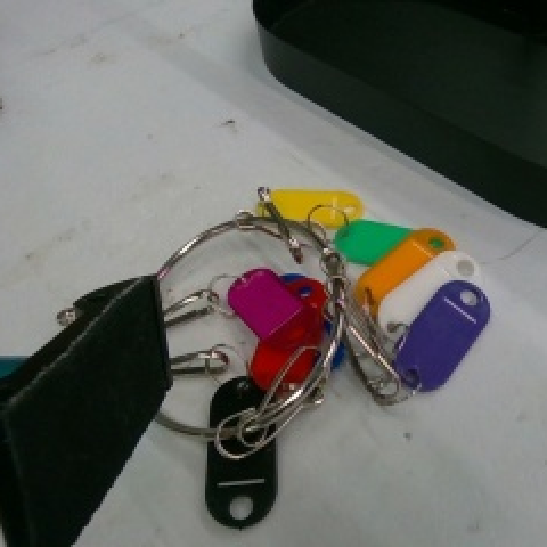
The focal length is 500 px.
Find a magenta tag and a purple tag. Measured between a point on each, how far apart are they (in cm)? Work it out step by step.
Magenta tag: pixel (276, 313), depth ≈ 18.0 cm
Purple tag: pixel (450, 322), depth ≈ 17.8 cm
Difference in the image plane ≈ 6.3 cm
Depth difference = 18.0 − 17.8 = 0.2 cm
Total distance = √(difference in the image plane² + depth difference²) = √(6.3² + 0.2²) = 6.3 cm
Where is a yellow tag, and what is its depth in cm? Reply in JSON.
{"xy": [333, 206], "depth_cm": 22.3}
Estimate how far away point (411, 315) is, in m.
0.179
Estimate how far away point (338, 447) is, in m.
0.160
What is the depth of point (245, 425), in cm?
15.2
